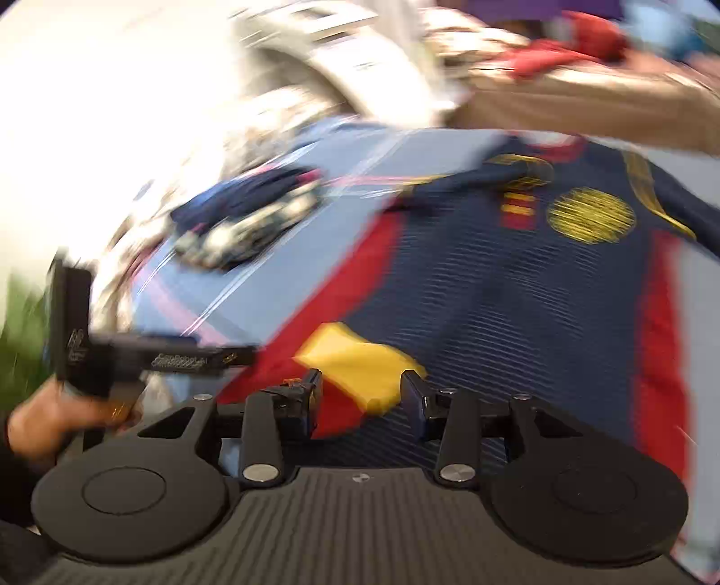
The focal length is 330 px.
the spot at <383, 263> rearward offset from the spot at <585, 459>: 303 mm
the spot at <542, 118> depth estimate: 929 mm
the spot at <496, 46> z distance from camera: 1024 mm
